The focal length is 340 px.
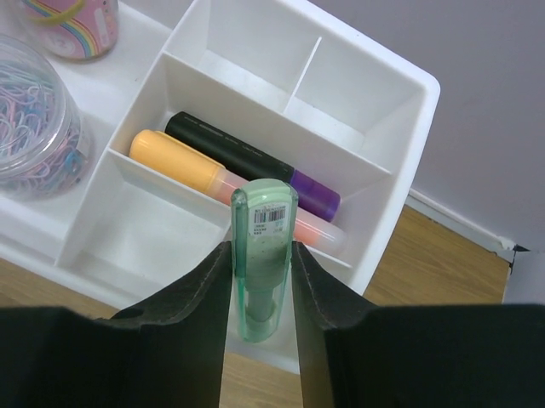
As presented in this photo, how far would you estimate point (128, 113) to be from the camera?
0.15m

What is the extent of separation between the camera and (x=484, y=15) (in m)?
0.24

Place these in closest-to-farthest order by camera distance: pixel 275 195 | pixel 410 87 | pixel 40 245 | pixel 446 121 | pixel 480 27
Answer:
pixel 275 195 → pixel 40 245 → pixel 410 87 → pixel 480 27 → pixel 446 121

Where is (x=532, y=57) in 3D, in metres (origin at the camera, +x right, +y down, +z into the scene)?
(0.201, -0.116, 0.258)

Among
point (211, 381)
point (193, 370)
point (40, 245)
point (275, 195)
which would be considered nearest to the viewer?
point (193, 370)

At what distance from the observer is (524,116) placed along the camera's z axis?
308mm

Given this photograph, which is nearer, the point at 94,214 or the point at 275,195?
the point at 275,195

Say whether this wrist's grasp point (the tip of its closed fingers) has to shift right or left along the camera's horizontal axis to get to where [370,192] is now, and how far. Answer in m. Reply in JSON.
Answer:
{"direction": "right", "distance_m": 0.056}

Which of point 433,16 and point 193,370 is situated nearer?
point 193,370

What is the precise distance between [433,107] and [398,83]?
0.02 meters

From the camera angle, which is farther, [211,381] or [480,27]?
[480,27]

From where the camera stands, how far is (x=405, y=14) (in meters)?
0.27

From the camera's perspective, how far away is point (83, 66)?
19.3cm

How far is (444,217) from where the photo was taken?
48.8 centimetres

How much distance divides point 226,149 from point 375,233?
8.8 centimetres

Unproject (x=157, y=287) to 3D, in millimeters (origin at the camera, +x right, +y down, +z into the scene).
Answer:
(-62, 43, 175)

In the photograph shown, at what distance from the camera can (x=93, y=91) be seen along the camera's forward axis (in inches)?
7.57

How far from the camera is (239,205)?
124mm

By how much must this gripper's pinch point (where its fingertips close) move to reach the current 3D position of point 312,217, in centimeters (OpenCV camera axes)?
(2.5, -1.4, 2.6)

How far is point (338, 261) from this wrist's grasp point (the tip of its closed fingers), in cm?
3.9

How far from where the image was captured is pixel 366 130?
208 millimetres

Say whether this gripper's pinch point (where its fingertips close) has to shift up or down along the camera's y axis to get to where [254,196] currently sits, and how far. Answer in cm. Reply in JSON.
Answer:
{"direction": "up", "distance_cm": 2.3}

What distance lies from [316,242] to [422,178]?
0.35 meters

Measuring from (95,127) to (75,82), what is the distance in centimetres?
3.0

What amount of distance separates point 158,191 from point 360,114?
125 millimetres

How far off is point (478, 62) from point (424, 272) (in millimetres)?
278

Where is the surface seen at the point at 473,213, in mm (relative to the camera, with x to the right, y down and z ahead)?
(293, 12, 490)
